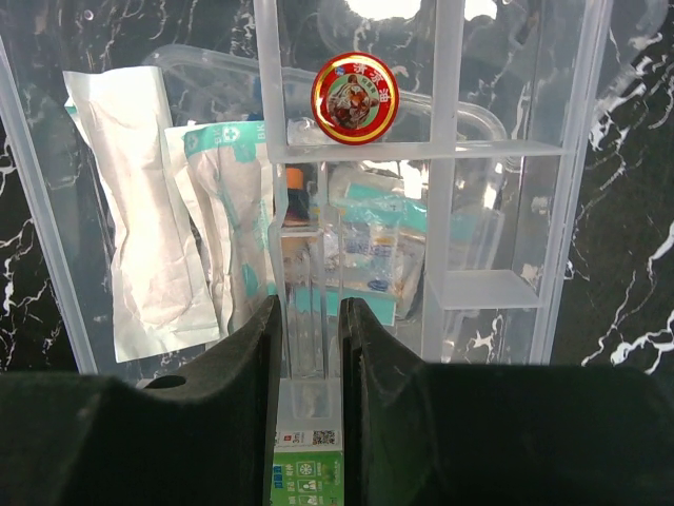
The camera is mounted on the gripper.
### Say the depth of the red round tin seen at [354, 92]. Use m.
about 0.127 metres

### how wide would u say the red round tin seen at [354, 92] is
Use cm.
about 2.7 centimetres

